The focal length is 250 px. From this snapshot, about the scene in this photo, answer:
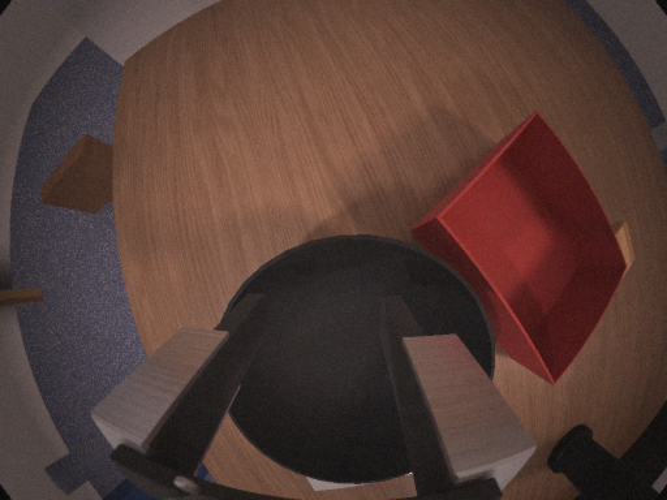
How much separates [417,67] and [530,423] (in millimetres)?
462

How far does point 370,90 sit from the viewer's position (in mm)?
230

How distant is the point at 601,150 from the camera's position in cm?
20.0

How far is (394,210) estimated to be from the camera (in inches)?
8.82

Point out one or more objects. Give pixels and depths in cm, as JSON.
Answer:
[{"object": "bowl", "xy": [336, 353], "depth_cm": 21.9}, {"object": "bin", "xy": [530, 246], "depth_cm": 20.8}]

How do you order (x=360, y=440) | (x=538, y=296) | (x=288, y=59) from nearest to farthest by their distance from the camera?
(x=360, y=440) → (x=538, y=296) → (x=288, y=59)

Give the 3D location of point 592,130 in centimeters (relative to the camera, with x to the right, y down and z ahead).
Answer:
(38.3, -17.6, 20.2)

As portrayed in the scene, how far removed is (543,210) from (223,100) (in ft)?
1.262

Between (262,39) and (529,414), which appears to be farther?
(262,39)

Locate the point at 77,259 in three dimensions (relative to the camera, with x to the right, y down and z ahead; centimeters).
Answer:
(-189.5, 7.2, 118.9)

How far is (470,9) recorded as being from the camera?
0.223 m

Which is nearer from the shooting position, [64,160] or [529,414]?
[529,414]

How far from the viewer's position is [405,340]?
82 mm

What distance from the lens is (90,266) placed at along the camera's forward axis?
1.169m

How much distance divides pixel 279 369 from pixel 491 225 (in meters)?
0.240

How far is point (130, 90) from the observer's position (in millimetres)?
264

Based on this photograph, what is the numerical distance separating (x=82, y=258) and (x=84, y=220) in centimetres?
27.3

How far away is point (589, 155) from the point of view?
0.203m
